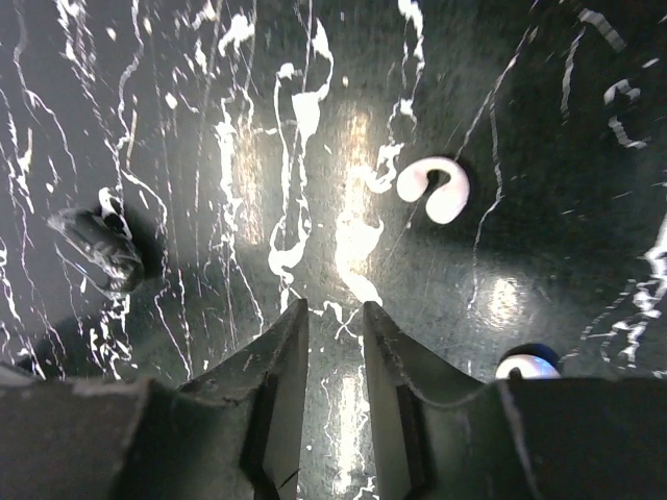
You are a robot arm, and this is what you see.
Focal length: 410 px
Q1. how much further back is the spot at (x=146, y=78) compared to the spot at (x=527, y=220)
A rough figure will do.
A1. 2 inches

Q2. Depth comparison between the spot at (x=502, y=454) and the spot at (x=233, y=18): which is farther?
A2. the spot at (x=233, y=18)

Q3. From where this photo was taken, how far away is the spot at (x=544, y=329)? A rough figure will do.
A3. 7 inches

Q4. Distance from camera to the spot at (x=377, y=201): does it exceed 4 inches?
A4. yep

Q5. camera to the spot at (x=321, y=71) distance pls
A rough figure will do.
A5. 7 inches

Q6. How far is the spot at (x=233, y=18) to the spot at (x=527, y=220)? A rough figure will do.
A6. 6 inches

